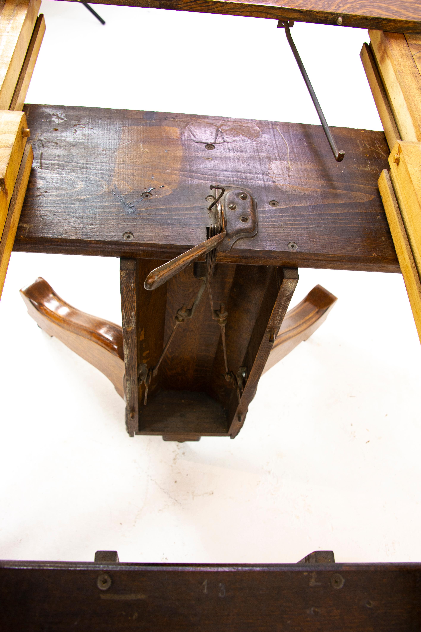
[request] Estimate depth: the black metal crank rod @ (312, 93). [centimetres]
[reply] It's about 102 centimetres away.
